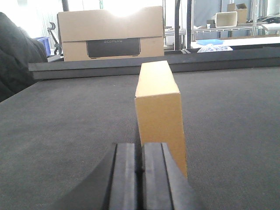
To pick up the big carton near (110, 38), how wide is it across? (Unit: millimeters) 200
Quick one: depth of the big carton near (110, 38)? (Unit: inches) 38.3
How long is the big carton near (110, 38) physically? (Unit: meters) 0.458
